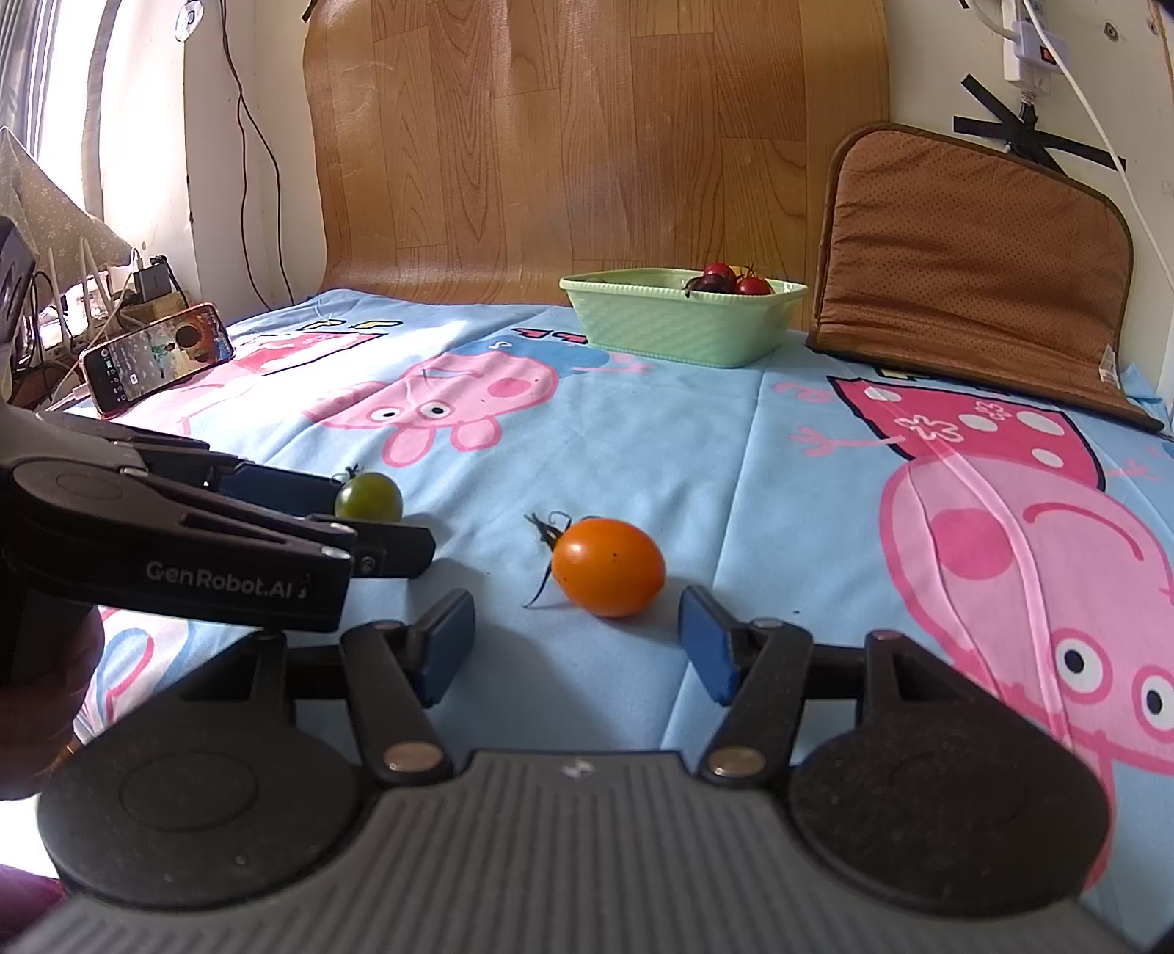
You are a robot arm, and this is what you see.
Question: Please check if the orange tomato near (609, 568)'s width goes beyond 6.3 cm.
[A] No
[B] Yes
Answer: [A] No

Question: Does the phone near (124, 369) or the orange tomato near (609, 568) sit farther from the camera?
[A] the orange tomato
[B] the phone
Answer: [B] the phone

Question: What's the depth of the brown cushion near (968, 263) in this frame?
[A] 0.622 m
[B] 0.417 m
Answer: [B] 0.417 m

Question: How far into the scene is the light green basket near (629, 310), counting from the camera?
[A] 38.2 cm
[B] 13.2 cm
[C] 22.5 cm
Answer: [A] 38.2 cm

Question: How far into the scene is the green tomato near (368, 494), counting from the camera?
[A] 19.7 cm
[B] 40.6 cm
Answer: [A] 19.7 cm

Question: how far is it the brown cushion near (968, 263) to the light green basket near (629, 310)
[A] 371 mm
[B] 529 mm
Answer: [A] 371 mm

